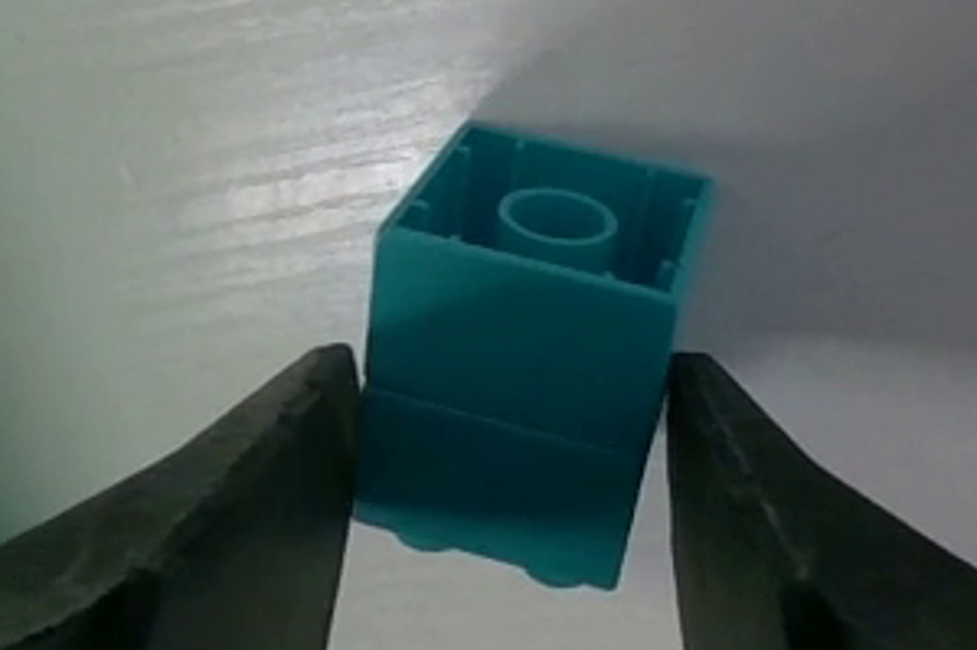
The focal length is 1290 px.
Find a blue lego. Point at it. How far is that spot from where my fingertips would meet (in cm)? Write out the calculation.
Where the fingertips would meet: pixel (509, 385), depth ≈ 14.9 cm
Blue lego: pixel (534, 256), depth ≈ 13.4 cm
Ahead = object depth − fingertip depth = 13.4 − 14.9 = -1.5 cm
Right of the fingertips ≈ 0.3 cm
Down from the fingertips ≈ -1.5 cm
Straight-line distance = √(ahead² + right² + down²) = √((-1.5)² + 0.3² + (-1.5)²) = 2.1 cm
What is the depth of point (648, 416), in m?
0.134
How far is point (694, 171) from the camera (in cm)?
15.3
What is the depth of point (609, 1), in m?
0.147
